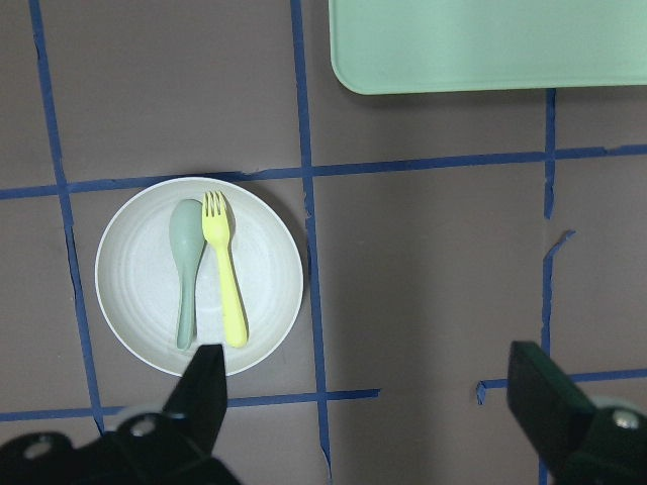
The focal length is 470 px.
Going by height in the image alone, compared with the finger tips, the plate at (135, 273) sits higher.
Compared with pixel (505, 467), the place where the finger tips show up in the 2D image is higher.
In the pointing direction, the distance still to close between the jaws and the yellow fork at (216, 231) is 28.7 centimeters.
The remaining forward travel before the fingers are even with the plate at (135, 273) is 30.0 centimeters.
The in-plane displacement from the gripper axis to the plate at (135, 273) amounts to 21.3 centimeters to the left and 5.7 centimeters down.
